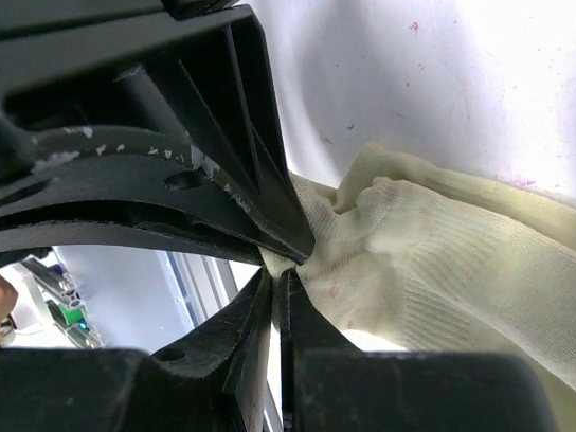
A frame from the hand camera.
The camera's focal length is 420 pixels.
Measured from the camera, the farther of the point at (299, 272) and the point at (263, 222) is the point at (299, 272).
The distance of the point at (493, 76) from the point at (263, 222) is about 0.077m.
In this image, the depth of the point at (40, 145) is roughly 0.042m.
The point at (237, 171) has a depth from the camera of 0.111m.
The point at (493, 76) sits 0.118m from the camera.
Out of the point at (137, 105) and the point at (436, 287), closest to the camera is the point at (137, 105).
In the real scene, the point at (436, 287) and the point at (237, 171) are separated by 0.075m, point to point.
